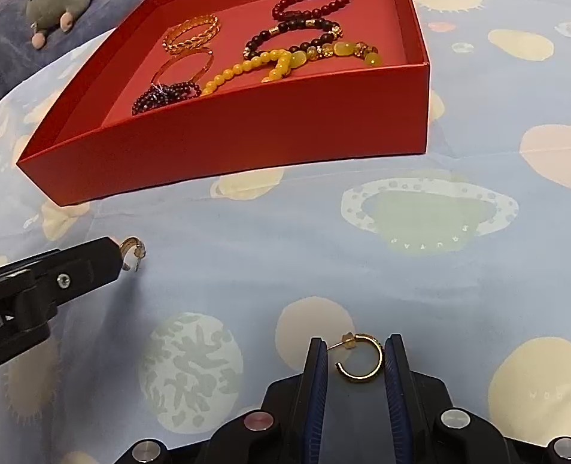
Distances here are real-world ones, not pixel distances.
> Give an estimate of the distance between point (383,27) and point (513,284). Round it.
20 centimeters
> How far does point (350,179) lie from the point of view of this shot? Round it.
16 centimeters
> Find the depth of point (488,339). Round it.
11 centimeters
> State how much farther from the camera point (99,232) is than point (458,133). Round it.
4 centimeters
> how far is point (350,179) from point (99,232) in real life
Round it.
15 centimeters
> What depth would a depth sensor at the camera report for point (513,284)? Round it.
12 centimeters
> How much distance separates the camera from point (383,27)? Round it.
23 centimeters
> Measure point (488,339) to point (458,133), straight line. Round it.
10 centimeters
